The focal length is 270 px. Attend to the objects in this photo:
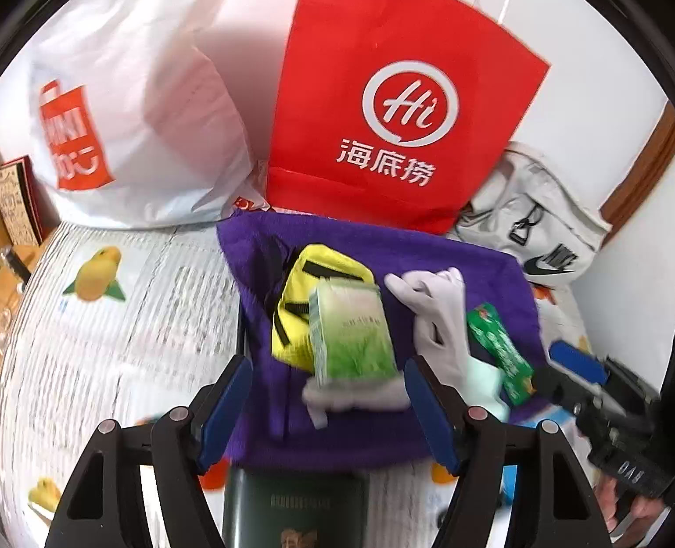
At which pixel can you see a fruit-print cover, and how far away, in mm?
(113, 336), 164 mm

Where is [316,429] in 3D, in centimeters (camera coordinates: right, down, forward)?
(-1.5, 11.3, 17.2)

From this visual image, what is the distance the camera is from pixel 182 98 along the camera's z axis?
0.137 meters

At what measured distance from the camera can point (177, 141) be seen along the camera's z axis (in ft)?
0.511

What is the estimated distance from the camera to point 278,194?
0.935 feet

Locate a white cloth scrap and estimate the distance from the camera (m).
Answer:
(356,395), 0.171 m

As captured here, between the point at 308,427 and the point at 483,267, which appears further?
the point at 483,267

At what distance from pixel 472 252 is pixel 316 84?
25.5 cm

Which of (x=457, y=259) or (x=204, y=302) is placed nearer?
(x=204, y=302)

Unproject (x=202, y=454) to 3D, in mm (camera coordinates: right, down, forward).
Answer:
(-38, 51, 57)

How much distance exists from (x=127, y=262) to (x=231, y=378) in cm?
20.4

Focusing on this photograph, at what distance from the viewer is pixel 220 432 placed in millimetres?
71

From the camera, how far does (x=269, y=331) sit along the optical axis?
0.638ft

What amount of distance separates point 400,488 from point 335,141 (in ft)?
1.010

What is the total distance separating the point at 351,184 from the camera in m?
0.269

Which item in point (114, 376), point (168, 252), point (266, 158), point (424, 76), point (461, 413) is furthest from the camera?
point (266, 158)

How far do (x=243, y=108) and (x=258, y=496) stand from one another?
0.324 metres

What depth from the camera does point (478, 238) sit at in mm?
337

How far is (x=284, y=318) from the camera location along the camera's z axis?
0.188 meters
